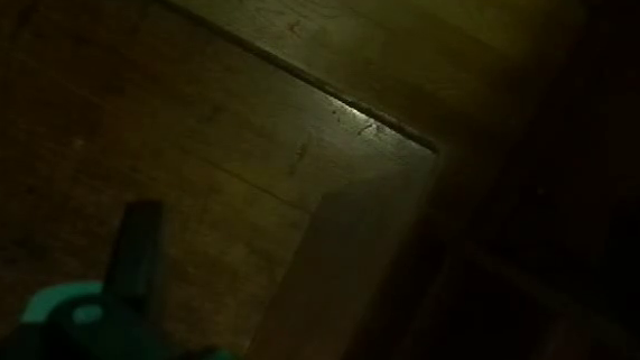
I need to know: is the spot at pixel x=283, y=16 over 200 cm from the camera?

No.

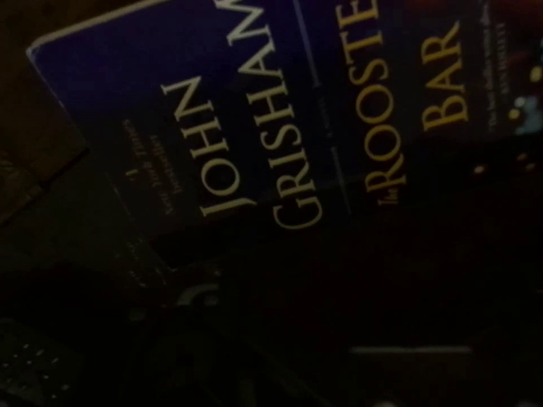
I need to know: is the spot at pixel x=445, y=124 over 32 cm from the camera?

No.

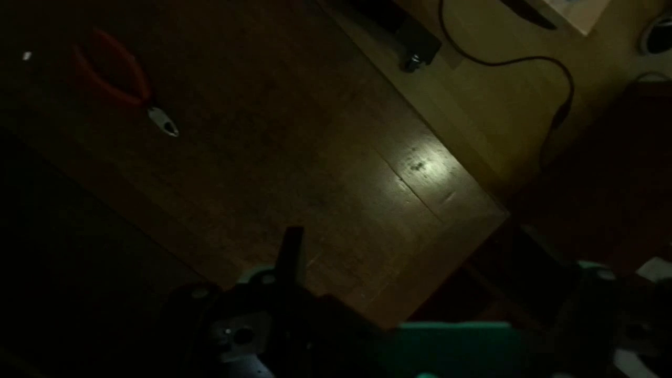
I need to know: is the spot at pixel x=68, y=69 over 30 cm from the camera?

Yes.

